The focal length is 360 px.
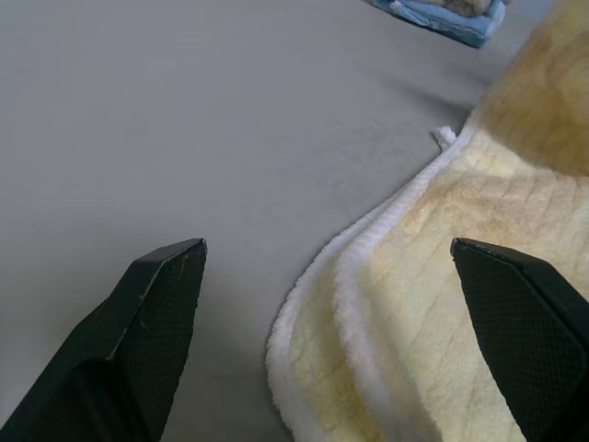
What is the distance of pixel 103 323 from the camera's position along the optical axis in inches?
2.42

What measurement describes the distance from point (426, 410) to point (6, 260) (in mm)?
157

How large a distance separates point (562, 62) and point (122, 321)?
0.30 m

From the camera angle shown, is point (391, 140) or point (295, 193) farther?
point (391, 140)

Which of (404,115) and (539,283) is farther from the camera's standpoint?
(404,115)

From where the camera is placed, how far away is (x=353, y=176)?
21.8 cm

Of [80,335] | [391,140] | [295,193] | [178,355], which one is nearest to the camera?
[80,335]

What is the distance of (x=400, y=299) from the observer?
14.2 centimetres

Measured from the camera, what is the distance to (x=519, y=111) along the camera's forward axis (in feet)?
0.86

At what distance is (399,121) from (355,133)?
1.95 inches

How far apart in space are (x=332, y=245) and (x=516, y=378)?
9.8cm

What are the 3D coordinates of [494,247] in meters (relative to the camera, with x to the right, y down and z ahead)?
(0.051, 0.006, 0.092)

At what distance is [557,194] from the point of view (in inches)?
9.00

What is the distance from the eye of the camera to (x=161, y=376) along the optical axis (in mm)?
71

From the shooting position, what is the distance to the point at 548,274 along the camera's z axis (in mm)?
72

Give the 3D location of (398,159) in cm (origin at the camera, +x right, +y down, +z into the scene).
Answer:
(6.9, -4.2, 24.2)

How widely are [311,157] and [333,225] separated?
0.184 ft

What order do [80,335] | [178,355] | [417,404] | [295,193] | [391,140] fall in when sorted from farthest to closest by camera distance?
[391,140] > [295,193] > [417,404] > [178,355] > [80,335]

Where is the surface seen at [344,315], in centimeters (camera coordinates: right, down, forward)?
(1.8, 3.3, 12.7)

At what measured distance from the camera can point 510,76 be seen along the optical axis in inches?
10.53

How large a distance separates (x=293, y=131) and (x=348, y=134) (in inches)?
1.57

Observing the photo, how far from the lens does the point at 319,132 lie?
9.54 inches

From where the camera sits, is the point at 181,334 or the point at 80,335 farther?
the point at 181,334
